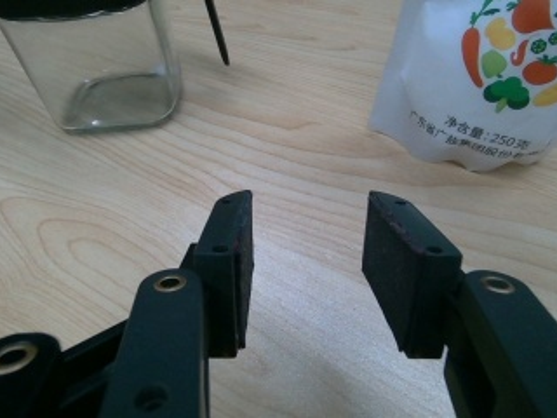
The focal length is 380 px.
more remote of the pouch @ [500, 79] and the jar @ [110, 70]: the jar
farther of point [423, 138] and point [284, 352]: point [423, 138]
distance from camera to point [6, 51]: 29.1 cm
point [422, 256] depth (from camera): 7.2 cm
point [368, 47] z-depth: 27.6 cm
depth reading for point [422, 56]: 16.9 cm
